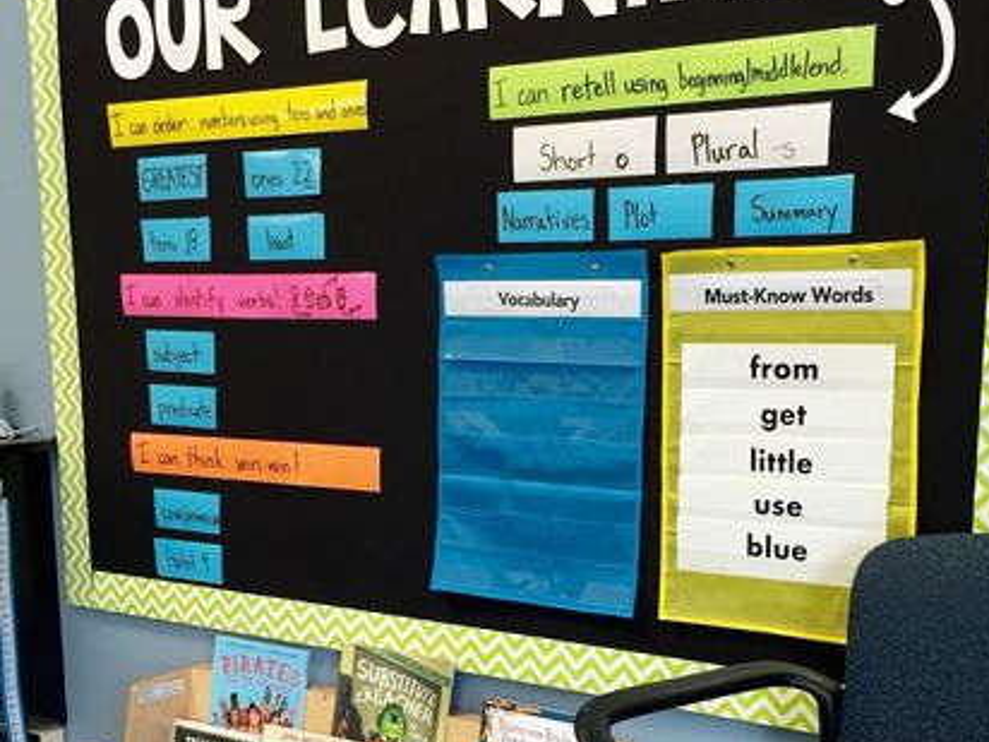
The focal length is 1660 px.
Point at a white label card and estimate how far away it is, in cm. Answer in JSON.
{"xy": [750, 138], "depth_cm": 228.9}
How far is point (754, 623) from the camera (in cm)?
237.5
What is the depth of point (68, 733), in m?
3.146
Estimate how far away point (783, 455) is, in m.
2.329
